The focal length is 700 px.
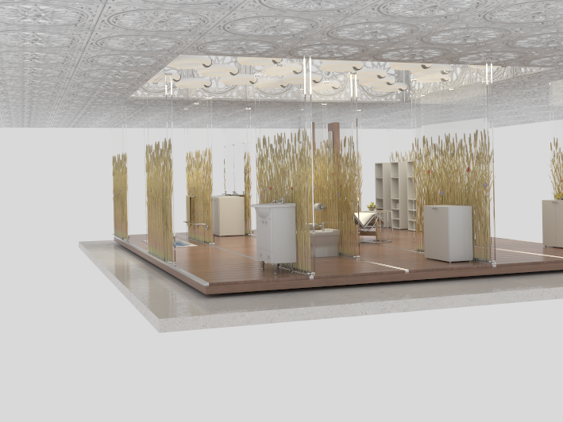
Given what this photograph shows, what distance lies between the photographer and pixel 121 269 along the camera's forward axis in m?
10.5

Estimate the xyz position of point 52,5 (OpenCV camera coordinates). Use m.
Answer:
(-2.14, -1.92, 6.39)

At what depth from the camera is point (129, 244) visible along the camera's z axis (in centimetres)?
1308

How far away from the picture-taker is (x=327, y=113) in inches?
414

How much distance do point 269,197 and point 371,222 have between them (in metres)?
4.36

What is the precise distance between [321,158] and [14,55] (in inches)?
183

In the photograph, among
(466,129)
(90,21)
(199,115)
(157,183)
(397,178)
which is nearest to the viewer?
(90,21)

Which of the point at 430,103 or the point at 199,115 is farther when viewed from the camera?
the point at 199,115

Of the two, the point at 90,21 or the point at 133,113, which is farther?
the point at 133,113

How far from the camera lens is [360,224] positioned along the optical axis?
40.0 feet

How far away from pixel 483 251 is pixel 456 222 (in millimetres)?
490

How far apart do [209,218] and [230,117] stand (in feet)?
11.9

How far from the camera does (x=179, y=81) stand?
43.7 feet

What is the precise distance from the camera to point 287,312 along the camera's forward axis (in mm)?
7065

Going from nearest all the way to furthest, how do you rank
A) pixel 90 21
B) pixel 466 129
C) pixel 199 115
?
pixel 90 21 → pixel 466 129 → pixel 199 115

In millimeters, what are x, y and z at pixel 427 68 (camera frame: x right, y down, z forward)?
(2560, -2503, 12433)

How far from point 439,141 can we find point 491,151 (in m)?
1.11

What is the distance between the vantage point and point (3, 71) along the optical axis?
10.0 metres

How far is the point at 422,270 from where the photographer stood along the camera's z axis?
8717 mm

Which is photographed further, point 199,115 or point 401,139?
point 401,139

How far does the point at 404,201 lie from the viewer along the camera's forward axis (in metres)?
15.4

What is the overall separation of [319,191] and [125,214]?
4528mm

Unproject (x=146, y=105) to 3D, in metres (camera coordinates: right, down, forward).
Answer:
(-2.10, -1.63, 10.79)
